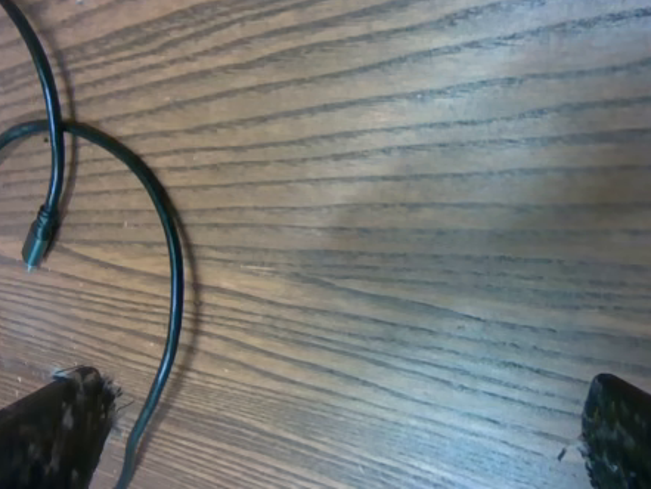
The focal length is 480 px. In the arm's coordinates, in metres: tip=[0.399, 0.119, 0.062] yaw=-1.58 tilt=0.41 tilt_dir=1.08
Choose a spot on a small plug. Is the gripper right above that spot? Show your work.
Small plug: at (42, 231)
Spot straight below the gripper: (431, 280)
Error right in the picture ≈ -0.181 m
Error up in the picture ≈ -0.001 m
Picture right, in the arm's axes = (cos(yaw), sin(yaw)) = (cos(-1.58), sin(-1.58)) = (-0.009, -1.000)
Picture up, in the arm's axes = (-sin(yaw), cos(yaw)) = (1.000, -0.009)
Move = error right × picture right + error up × picture up = -0.181 × (-0.009, -1.000) + (-0.001) × (1.000, -0.009) = (0.001, 0.181) m
Target = tip + move = (0.399, 0.119) + (0.001, 0.181) = (0.400, 0.300) m
Length of the move = √(0.001² + 0.181²) = 0.181 m
Lined up (within 0.02 m)? 0.181 ≥ 0.02, so no
